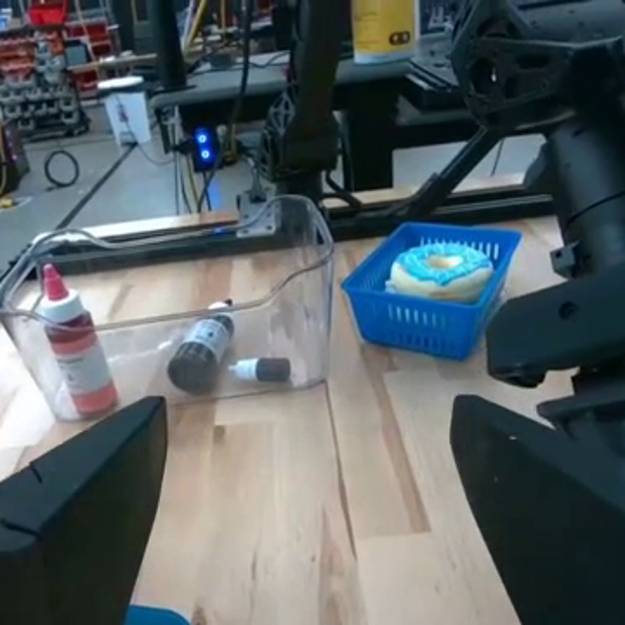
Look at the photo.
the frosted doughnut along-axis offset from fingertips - 33.6cm
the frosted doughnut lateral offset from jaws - Right: 13.0cm
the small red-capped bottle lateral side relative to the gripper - Left
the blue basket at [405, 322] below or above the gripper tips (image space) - Above
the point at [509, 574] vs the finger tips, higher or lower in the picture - Lower
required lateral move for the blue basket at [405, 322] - Right
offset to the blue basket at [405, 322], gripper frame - Right: 10.3cm, down: 10.1cm and forward: 32.5cm
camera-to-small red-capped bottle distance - 40.6cm
